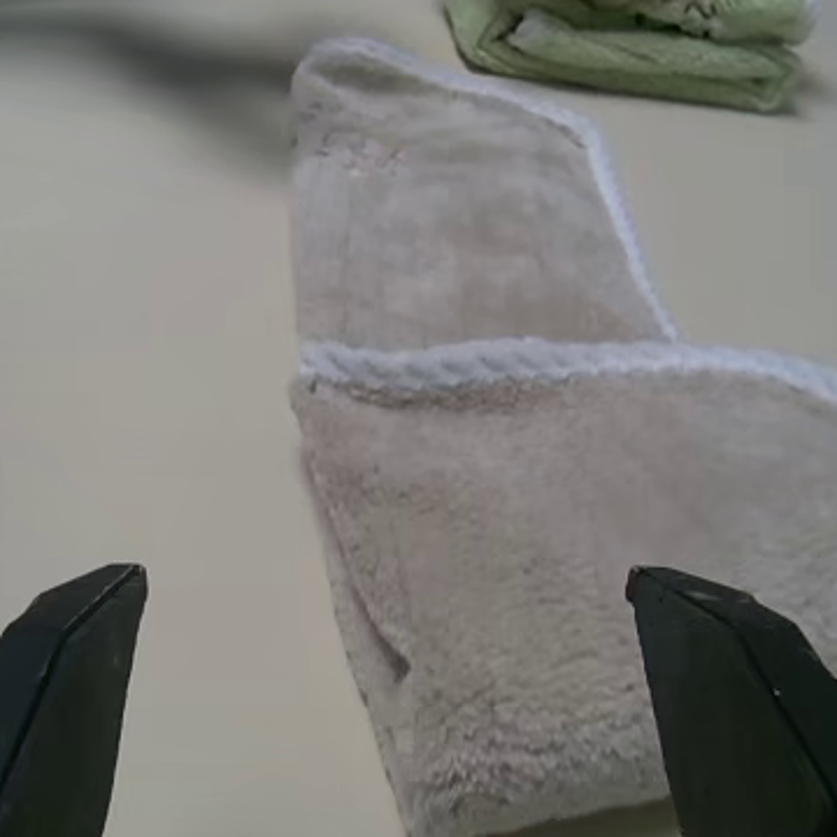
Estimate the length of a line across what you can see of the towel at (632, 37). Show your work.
Real span ≈ 15.7 cm
Endpoints: (452, 25), (786, 48)
Span in the image = √((786 − 452)² + (48 − 25)²) = 335 px
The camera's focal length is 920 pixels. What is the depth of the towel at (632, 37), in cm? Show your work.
Distance from the camera = focal length × real span ÷ span in the image = 920 × 15.7 ÷ 335 = 43.1 cm
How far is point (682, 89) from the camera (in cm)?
44.0
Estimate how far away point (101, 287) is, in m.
0.29
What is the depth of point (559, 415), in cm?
23.0
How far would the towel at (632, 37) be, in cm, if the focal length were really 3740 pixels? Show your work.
Distance from the camera = focal length × real span ÷ span in the image = 3740 × 15.7 ÷ 335 = 175.3 cm
